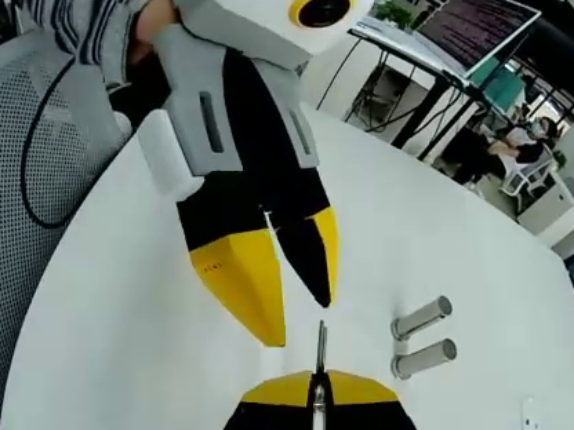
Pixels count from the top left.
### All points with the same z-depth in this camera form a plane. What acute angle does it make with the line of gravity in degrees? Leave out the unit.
45

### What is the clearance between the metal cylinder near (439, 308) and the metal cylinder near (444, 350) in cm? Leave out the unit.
2

